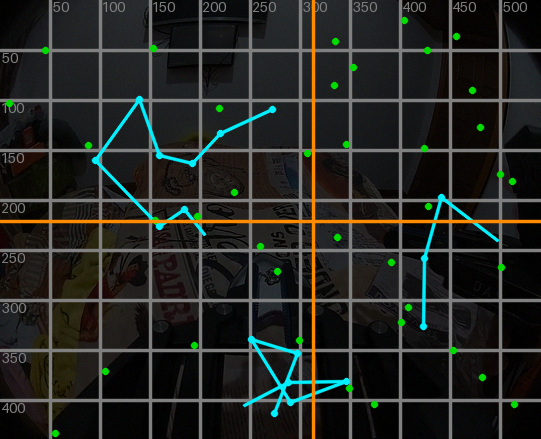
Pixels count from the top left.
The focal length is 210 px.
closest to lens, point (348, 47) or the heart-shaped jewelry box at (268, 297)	heart-shaped jewelry box at (268, 297)
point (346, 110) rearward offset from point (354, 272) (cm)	108.1
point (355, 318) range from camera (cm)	21.1
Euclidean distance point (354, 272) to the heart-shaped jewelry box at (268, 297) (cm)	13.2
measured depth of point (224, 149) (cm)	69.5
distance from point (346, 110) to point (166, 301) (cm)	162.2
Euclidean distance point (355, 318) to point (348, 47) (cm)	164.8
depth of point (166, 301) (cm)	21.7
